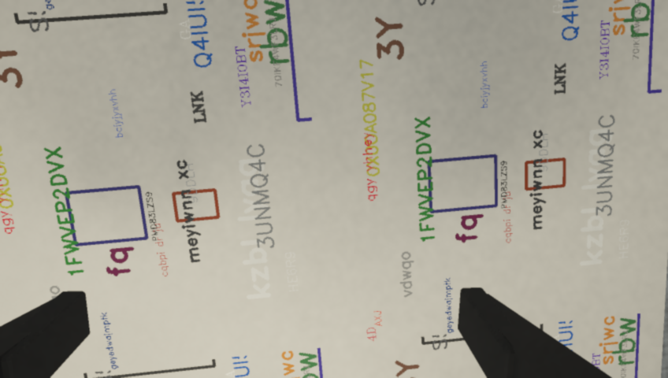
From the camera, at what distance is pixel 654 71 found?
0.567 feet

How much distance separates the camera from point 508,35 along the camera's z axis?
0.17 metres

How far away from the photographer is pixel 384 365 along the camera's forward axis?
186 mm

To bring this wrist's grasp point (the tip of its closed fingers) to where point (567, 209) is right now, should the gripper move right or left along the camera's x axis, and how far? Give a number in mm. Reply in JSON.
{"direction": "right", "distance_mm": 107}

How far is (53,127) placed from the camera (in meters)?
0.16

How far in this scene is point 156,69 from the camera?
16.0 centimetres

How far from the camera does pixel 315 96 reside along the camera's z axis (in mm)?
166

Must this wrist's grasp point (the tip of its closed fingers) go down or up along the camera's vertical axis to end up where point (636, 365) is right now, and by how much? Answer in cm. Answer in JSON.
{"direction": "down", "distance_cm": 4.2}

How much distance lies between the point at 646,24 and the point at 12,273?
25.2cm

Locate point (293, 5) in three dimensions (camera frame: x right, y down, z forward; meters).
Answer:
(-0.014, -0.064, 0.160)

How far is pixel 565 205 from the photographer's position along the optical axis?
0.18 metres

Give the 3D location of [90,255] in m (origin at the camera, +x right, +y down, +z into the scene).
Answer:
(-0.090, 0.025, 0.170)

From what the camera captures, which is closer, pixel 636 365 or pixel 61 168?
pixel 61 168

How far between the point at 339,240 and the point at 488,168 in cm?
6.3

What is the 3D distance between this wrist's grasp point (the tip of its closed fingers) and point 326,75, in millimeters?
85

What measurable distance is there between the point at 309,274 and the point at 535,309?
9.3 cm

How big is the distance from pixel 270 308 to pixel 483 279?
0.09m

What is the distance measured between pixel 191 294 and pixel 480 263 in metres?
0.11

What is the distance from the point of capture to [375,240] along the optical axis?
0.18 m

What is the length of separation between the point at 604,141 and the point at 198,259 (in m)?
0.16

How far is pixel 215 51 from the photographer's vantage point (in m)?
0.16

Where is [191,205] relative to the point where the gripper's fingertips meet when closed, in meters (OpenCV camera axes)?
(-0.037, -0.027, 0.045)

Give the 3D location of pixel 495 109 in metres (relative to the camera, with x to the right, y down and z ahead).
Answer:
(0.060, -0.030, 0.171)
